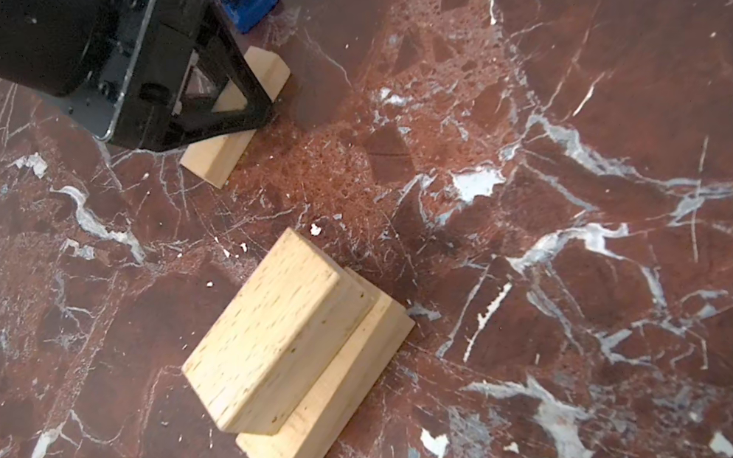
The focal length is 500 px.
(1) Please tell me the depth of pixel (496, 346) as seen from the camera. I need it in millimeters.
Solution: 186 mm
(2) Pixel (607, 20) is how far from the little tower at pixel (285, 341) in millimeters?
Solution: 182 mm
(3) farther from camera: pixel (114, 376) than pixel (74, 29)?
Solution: yes
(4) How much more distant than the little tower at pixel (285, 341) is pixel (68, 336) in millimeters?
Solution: 135 mm
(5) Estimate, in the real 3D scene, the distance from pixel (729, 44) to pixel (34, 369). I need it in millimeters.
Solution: 378 mm
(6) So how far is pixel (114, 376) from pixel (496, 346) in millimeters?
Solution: 202 mm
